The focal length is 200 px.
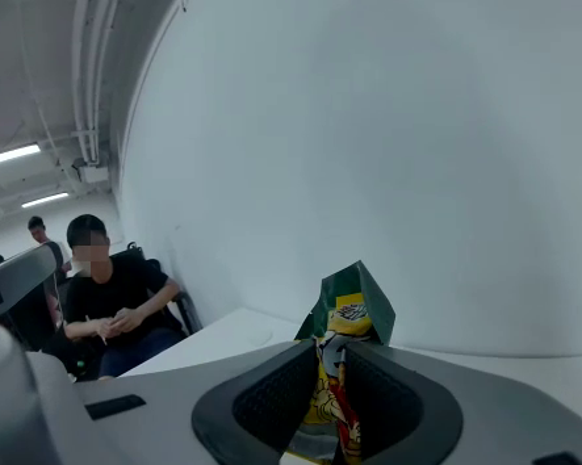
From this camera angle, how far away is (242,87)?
38.7 centimetres

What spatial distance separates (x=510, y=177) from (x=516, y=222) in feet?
0.170

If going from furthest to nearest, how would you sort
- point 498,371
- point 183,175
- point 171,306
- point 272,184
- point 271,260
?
1. point 171,306
2. point 183,175
3. point 271,260
4. point 272,184
5. point 498,371

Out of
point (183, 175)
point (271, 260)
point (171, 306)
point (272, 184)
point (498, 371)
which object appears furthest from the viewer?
point (171, 306)

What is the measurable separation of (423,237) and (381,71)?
0.228 metres

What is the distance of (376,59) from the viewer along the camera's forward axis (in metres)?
0.201

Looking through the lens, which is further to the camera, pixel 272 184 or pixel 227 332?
pixel 227 332

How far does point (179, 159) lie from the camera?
27.19 inches

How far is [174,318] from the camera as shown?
113.7 cm

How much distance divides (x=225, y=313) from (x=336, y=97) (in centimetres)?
76.3

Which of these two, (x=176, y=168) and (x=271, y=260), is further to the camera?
(x=176, y=168)

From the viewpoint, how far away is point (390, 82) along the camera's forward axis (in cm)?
19.8

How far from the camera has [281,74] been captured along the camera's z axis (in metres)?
0.311

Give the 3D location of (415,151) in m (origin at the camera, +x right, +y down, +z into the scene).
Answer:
(0.147, -0.101, 0.201)

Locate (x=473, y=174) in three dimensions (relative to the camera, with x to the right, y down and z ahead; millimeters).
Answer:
(200, -70, 160)

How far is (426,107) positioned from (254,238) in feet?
1.357

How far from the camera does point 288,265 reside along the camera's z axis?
41.2 centimetres

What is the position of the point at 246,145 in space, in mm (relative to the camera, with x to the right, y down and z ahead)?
(-100, -186, 414)

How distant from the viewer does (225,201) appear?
52.1 cm

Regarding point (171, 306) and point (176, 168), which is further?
point (171, 306)

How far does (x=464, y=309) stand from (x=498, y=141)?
0.717 ft

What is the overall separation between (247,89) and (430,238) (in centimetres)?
44.5

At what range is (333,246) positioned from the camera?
322 millimetres
